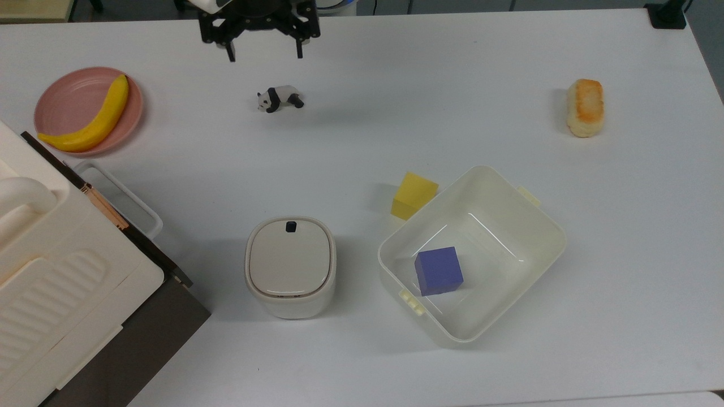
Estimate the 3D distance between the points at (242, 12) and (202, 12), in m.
0.060
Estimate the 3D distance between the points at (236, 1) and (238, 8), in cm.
0.9
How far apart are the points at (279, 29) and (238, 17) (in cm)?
5.1
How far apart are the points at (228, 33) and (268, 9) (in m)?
0.083
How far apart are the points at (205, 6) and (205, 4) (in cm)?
0.2
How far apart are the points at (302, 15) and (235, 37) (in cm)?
9.1
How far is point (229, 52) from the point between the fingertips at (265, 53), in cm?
5.1
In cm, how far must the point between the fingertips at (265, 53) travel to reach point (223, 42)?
6.8
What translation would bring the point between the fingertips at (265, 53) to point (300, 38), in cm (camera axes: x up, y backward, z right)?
0.7, 4.2, 5.4
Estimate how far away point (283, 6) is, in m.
0.605
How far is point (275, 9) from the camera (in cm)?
58.4
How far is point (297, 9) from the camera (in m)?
0.622
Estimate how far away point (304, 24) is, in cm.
66.1
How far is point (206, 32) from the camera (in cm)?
63.3
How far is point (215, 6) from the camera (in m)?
0.507
